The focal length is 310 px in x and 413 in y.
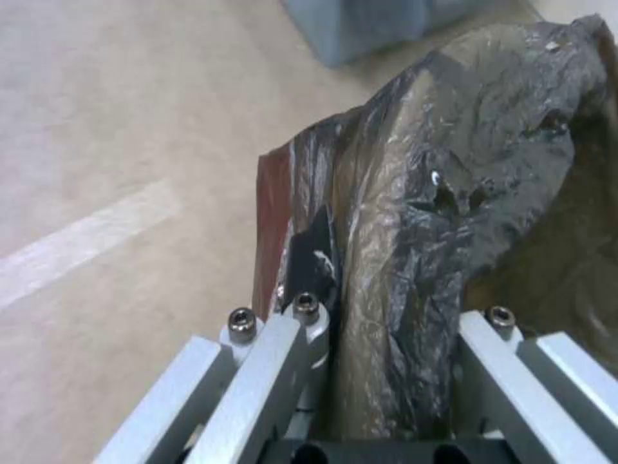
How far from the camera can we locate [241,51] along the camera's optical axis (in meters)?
0.56

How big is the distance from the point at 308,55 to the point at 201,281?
1.237ft

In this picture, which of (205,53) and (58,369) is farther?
(205,53)

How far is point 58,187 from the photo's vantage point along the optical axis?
38.7 centimetres

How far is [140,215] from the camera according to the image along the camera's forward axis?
1.318 ft

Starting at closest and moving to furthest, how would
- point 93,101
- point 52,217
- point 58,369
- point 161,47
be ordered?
point 58,369 → point 52,217 → point 93,101 → point 161,47

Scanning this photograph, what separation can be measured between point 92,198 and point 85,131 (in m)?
0.08

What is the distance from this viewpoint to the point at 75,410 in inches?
12.27

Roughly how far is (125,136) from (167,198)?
95 mm

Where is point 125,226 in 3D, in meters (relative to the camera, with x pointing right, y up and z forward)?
(-0.227, 0.007, 0.391)

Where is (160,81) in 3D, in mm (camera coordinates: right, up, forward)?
(-229, 176, 486)

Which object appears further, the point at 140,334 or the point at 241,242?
the point at 241,242

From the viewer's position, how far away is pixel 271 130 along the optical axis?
51.0cm

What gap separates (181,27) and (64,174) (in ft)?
0.88

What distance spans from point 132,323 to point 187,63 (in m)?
0.33

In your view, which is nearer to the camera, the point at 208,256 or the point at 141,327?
the point at 141,327

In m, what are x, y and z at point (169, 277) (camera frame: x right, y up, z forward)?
(-0.169, -0.039, 0.384)

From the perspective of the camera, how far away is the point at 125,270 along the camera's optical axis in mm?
372

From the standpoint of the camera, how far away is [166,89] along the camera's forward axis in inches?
19.07

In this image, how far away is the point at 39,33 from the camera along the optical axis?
1.511 feet

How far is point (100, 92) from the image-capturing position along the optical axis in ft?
1.48

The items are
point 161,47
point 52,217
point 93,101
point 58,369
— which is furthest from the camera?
point 161,47

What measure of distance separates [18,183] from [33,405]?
0.20 meters
